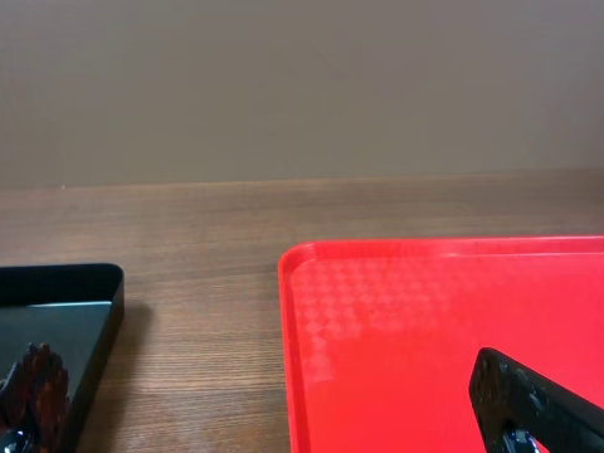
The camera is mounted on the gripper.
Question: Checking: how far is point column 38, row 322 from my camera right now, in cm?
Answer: 33.3

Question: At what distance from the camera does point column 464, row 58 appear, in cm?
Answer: 57.7

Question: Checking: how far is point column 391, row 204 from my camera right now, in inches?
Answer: 22.1

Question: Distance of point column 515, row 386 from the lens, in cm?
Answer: 8.2

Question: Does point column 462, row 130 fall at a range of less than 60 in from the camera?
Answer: Yes.

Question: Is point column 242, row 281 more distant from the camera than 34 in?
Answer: No.

